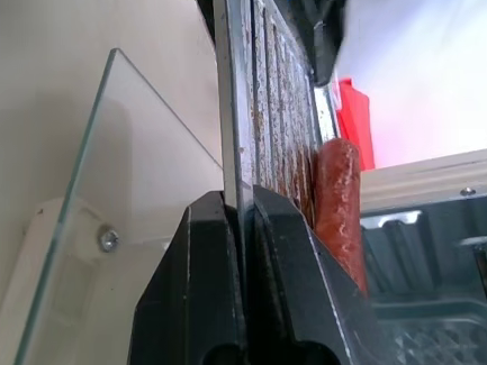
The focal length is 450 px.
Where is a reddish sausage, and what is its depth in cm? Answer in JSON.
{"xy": [339, 157], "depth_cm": 14.6}
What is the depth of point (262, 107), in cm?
10.2
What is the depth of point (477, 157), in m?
0.246
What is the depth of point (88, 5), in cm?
27.4
